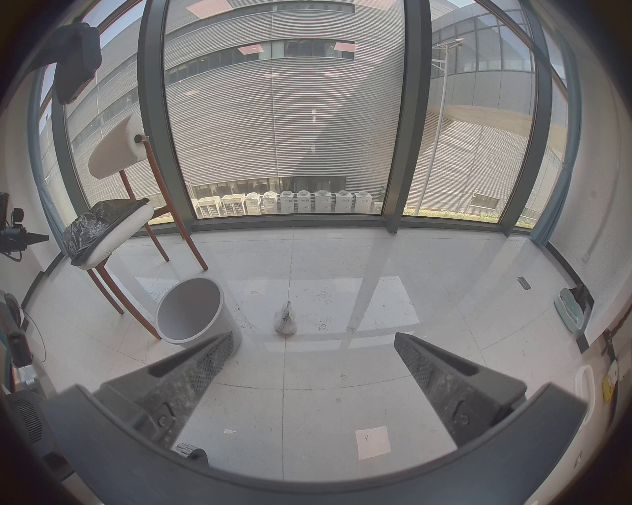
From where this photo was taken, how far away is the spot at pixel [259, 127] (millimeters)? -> Roughly 800 mm.
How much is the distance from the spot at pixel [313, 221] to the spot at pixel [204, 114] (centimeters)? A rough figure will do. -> approx 96 cm
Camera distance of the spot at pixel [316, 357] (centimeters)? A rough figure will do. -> Maybe 54 cm.
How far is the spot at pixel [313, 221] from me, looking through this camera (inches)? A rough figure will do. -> Estimated at 45 in.
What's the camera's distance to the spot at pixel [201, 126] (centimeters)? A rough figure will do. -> 74 cm, roughly.
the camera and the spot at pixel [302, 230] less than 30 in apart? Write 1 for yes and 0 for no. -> 0
